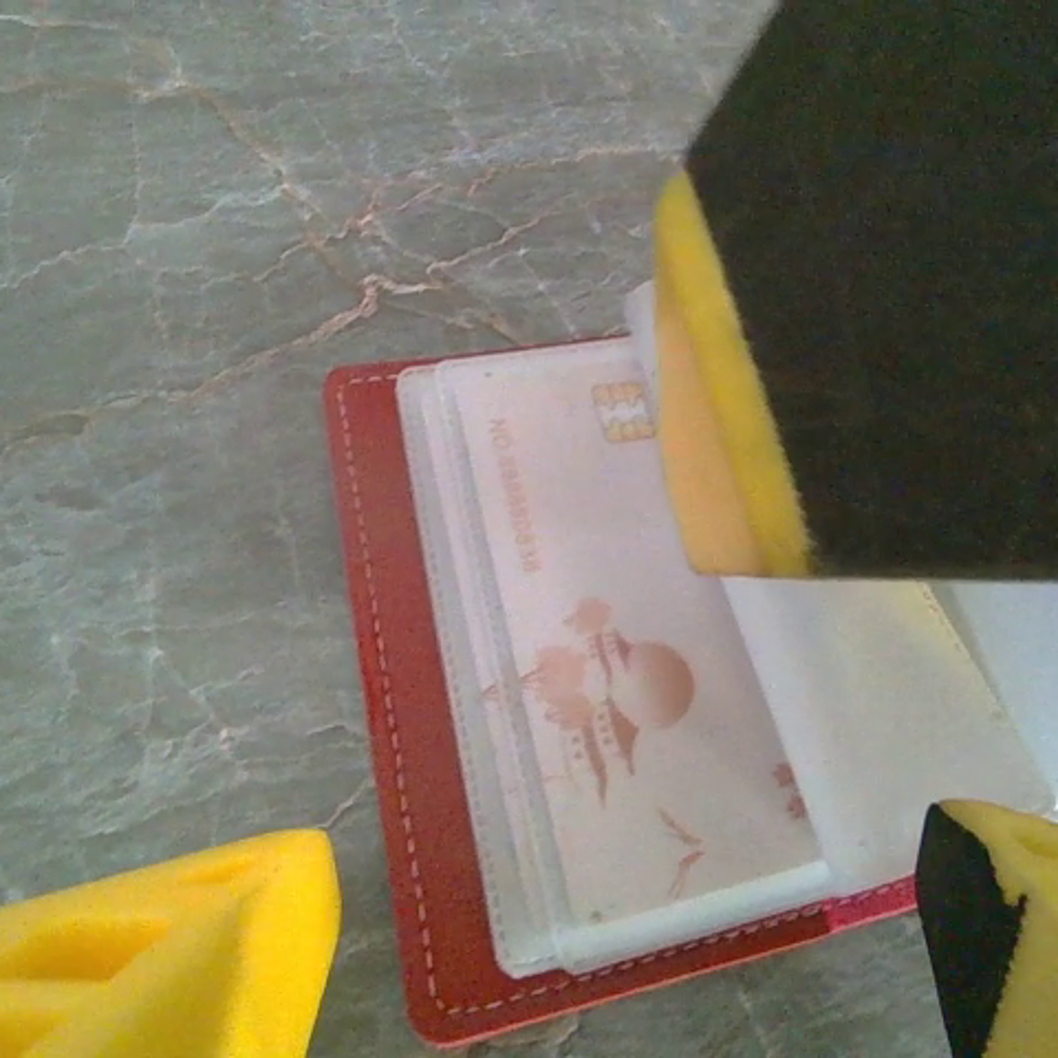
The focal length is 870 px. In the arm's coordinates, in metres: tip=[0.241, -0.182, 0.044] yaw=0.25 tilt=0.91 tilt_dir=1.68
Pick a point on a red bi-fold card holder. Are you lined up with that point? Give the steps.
Red bi-fold card holder: pixel (657, 772)
Spot straight below the gripper: (596, 870)
Offset right in the picture ≈ 0.010 m
Offset up in the picture ≈ 0.013 m
Picture right, in the arm's axes = (cos(yaw), sin(yaw)) = (cos(0.25), sin(0.25)) = (0.969, 0.247)
Picture up, in the arm's axes = (-sin(yaw), cos(yaw)) = (-0.247, 0.969)
Move = offset right × picture right + offset up × picture up = 0.010 × (0.969, 0.247) + 0.013 × (-0.247, 0.969) = (0.006, 0.015) m
Goal = tip + move = (0.241, -0.182) + (0.006, 0.015) = (0.247, -0.167) m
Length of the move = √(0.006² + 0.015²) = 0.016 m
Lined up (within 0.02 m)? 0.016 < 0.02, so yes
